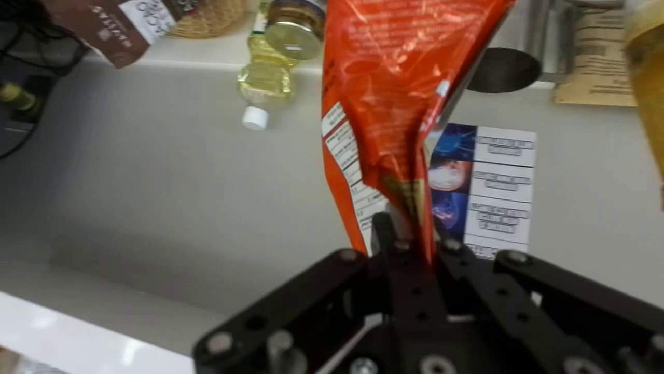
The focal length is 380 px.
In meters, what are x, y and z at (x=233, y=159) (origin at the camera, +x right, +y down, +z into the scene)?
(-0.134, -0.039, 0.514)

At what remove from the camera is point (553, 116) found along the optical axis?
0.451 metres

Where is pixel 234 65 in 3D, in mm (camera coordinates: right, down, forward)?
(-139, -173, 537)

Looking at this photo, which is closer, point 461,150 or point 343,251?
point 343,251

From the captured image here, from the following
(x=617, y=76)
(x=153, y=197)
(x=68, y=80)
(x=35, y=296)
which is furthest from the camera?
(x=68, y=80)

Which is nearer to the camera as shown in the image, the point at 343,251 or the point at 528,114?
the point at 343,251

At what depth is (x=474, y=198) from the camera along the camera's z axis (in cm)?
44.7

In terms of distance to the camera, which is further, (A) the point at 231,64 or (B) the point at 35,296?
(A) the point at 231,64

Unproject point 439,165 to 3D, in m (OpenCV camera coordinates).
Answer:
(0.129, -0.028, 0.463)

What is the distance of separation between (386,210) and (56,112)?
64.2cm

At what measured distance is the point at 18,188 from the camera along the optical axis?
1.894 ft

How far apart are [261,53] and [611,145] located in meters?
0.418

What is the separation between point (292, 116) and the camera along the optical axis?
0.506 m

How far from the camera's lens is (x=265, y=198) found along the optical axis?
0.493 m

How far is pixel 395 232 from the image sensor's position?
0.146m

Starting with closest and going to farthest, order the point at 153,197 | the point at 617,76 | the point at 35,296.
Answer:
the point at 35,296 < the point at 617,76 < the point at 153,197

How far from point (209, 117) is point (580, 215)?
0.480 metres

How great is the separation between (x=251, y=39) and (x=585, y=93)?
378 millimetres

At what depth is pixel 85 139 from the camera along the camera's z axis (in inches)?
22.60

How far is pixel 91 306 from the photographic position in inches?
14.01

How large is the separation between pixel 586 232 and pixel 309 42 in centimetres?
37.1

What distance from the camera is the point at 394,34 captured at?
134 mm

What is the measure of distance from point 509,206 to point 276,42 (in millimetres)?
325
